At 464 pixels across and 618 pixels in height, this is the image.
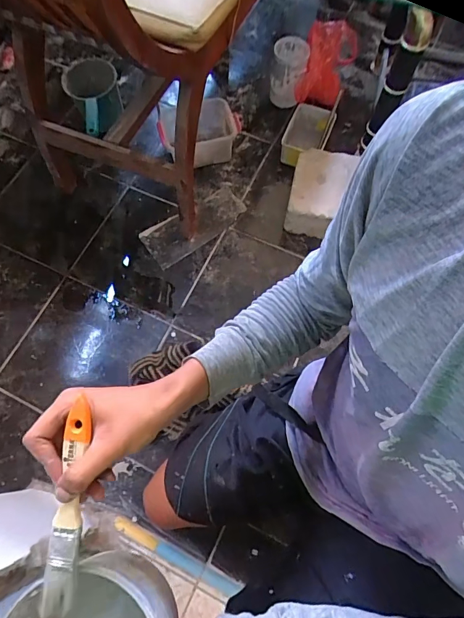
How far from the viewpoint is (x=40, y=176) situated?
109.8 cm

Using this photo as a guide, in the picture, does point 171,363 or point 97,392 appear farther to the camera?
point 171,363

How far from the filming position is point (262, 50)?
1.125m

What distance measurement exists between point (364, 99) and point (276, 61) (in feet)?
0.907

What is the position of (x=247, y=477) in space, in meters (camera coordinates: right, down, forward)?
(0.023, 0.255, 0.590)

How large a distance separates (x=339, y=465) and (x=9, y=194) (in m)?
1.082

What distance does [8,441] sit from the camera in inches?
33.52

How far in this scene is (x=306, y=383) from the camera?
0.583 metres

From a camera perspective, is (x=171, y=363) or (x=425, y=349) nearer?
(x=425, y=349)

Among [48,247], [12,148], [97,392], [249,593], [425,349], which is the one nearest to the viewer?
[425,349]

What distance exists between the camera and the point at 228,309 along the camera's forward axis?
3.050 ft

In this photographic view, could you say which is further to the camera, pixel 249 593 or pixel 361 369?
pixel 249 593

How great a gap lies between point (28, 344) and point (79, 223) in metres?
0.350

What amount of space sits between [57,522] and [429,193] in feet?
1.202

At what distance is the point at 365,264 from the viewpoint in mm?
289

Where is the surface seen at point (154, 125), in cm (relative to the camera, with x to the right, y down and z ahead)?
(-21.4, -50.7, 107.9)

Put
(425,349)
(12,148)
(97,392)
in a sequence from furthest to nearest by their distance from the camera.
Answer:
(12,148) → (97,392) → (425,349)

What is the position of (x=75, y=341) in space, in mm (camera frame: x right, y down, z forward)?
(-365, 77, 911)

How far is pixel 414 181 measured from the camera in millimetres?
235

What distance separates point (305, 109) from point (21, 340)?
2.990 feet

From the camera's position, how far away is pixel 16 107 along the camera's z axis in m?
1.261

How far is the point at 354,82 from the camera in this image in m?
1.044

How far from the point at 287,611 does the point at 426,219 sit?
0.367 meters
